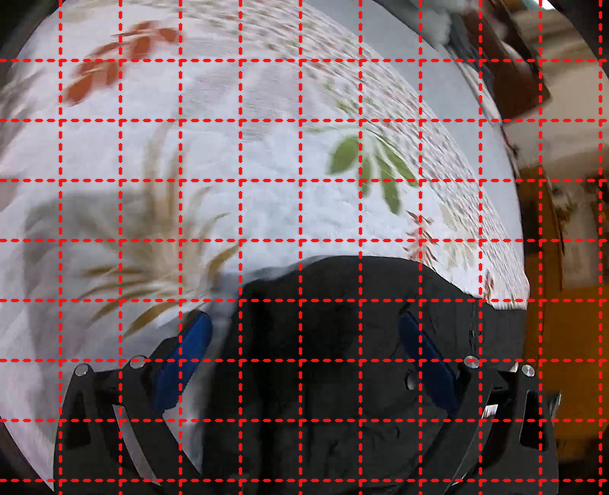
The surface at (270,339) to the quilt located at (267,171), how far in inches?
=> 3.7 in.
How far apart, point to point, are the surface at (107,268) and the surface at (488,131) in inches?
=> 42.3 in.
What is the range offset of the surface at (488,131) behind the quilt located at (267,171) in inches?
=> 19.1 in.
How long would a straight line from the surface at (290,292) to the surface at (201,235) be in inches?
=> 2.3 in.
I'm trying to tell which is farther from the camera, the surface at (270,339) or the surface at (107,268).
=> The surface at (270,339).
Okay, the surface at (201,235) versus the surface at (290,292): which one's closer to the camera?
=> The surface at (201,235).
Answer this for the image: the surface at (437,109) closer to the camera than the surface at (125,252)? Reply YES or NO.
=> NO.
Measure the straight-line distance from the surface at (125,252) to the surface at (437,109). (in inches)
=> 18.9 in.
